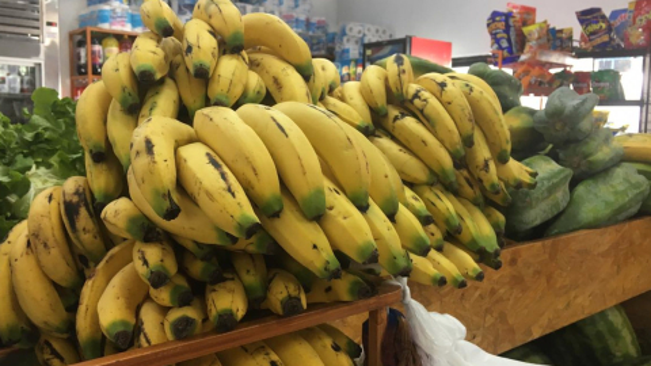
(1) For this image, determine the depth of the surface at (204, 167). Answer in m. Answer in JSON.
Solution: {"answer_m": 1.32}
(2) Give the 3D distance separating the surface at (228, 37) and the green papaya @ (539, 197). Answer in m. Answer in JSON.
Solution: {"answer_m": 0.64}
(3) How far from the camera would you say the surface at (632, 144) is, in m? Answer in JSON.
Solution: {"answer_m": 1.82}
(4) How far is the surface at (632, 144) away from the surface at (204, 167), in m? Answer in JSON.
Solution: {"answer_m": 0.95}
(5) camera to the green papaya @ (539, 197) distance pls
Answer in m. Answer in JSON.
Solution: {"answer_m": 1.65}
